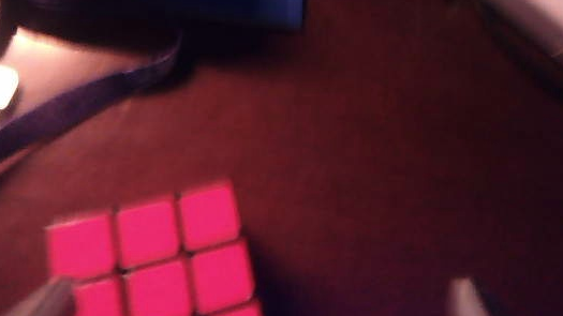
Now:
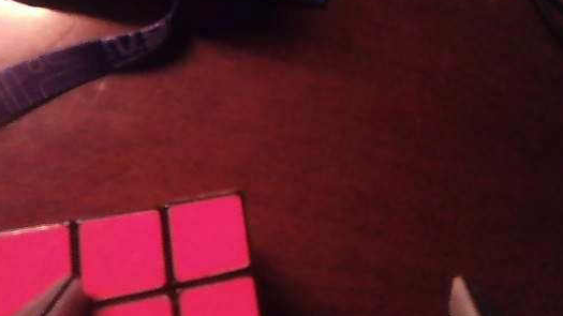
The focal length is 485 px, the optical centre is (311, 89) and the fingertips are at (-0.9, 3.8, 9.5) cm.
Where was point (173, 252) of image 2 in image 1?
[183, 229]
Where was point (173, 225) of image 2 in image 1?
[182, 210]
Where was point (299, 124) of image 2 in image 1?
[284, 130]
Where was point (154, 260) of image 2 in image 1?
[170, 236]
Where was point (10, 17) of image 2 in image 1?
[51, 58]
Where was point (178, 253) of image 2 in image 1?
[186, 230]
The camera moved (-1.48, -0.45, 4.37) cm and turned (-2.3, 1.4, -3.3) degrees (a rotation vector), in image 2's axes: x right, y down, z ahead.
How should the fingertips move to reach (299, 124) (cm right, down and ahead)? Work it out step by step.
Same point in image 1: (284, 130)
Lens distortion: small
Corrected for the turn = (284, 130) rotated by (2.3, -1.4, 3.3) degrees = (270, 109)
Shift in x = 270 − 299 = -29 px
Pixels from centre = 270 − 311 = -41 px
Depth = (focal length × move right − pixels from centre × move ahead) ÷ shift = (485 × (-1.48) − (-41) × 4.37) ÷ (-29) = (-717.8 − (-179.17)) ÷ (-29) = -538.63 ÷ (-29) = 18.6 cm
Right of the camera = (x − centre x) × depth ÷ focal length = (299 − 311) × 18.6 ÷ 485 = -0.5 cm
Down from the camera = (y − centre y) × depth ÷ focal length = (124 − 89) × 18.6 ÷ 485 = 1.3 cm
Offset = (right, down, depth) − fingertips = (-0.5, 1.3, 18.6) − (-0.9, 3.8, 9.5) = (0.4, -2.5, 9.1) cm
If I closed now, would that point be between the fingertips? no
